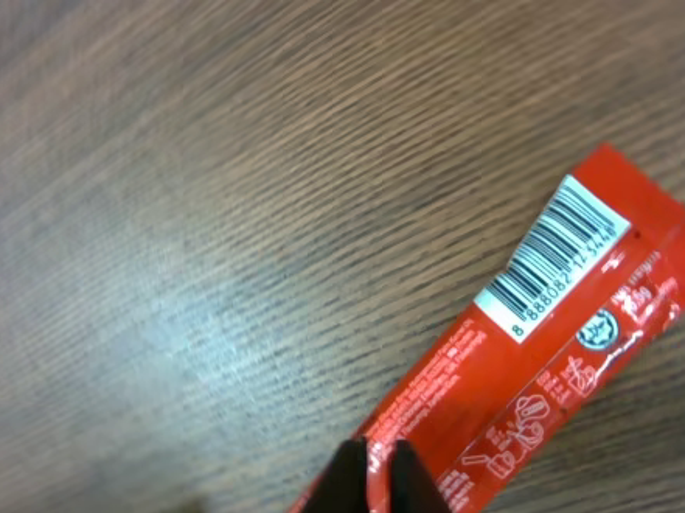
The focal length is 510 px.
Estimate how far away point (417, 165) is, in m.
0.116
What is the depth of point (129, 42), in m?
0.141
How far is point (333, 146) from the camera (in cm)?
12.3
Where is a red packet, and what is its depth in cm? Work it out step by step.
Position in the image: (622, 257)
Edge pixels: (464, 312), (570, 418)
Span in the image = √((570 − 464)² + (418 − 312)²) = 150 px
Actual span ≈ 3.0 cm
Distance = focal length × actual span / span in the image = 510 × 3.0 / 150 = 10.2 cm
